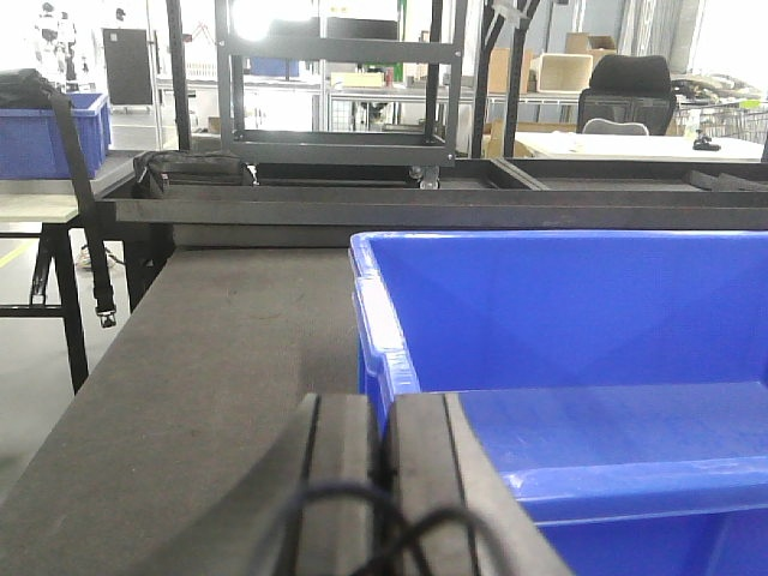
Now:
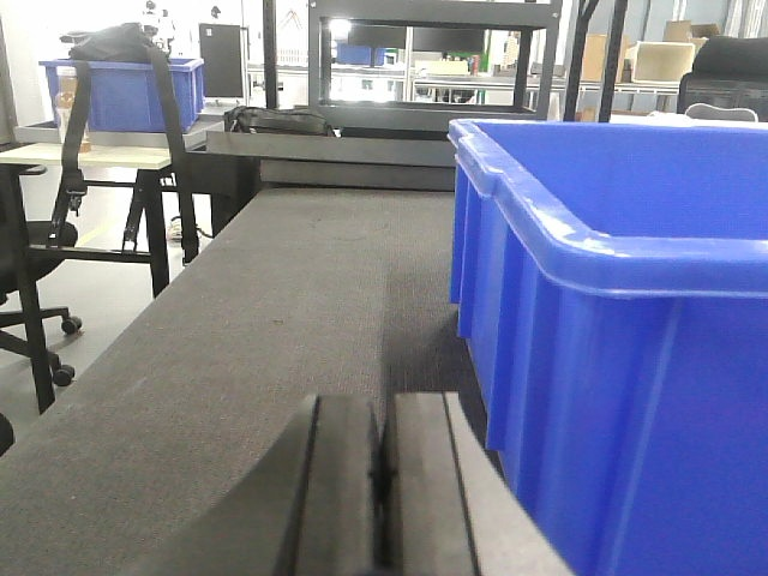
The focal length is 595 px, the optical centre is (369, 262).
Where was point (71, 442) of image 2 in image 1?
out of view
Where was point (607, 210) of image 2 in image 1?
[493, 310]
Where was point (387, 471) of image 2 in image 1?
on the gripper
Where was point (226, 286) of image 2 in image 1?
[142, 387]
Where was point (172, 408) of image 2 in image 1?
[93, 552]
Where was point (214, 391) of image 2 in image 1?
[133, 528]
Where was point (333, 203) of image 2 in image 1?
[248, 268]
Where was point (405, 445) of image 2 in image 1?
on the gripper
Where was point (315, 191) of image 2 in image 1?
[230, 252]
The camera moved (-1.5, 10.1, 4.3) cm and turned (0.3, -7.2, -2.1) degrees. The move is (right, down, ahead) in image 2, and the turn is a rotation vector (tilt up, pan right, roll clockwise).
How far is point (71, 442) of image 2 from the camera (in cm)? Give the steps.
Match in image 1: out of view, so can't triangulate
Estimated depth ≈ 35.8 cm
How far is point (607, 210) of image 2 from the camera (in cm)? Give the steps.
Match in image 1: (493, 310)
Lens distortion: small
With the camera's turn undone = (493, 310) rotated by (-0.3, 7.2, 2.1) degrees = (572, 321)
Disparity in y = 321 - 210 = 111 px
Pixels from centre = 321 - 262 = 59 px
Depth = (focal length * move down - pixels from centre * move ahead) / disparity = (595 * 10.1 - 59 * 4.3) / 111 = (6009.5 - 253.7) / 111 = 5755.8 / 111 = 51.9 cm
